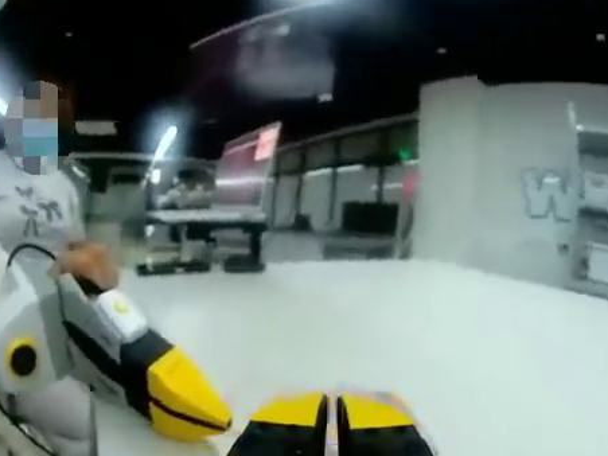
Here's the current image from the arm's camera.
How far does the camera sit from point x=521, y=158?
approximately 2.21 m
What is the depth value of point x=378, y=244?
approximately 2.90 m
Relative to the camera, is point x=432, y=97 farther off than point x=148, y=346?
yep
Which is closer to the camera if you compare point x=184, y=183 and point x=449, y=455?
point x=449, y=455
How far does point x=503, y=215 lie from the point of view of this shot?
approximately 2.35 m
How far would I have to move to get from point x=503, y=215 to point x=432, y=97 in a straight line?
approximately 1.61 m
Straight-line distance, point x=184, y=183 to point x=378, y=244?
approximately 3.18 m
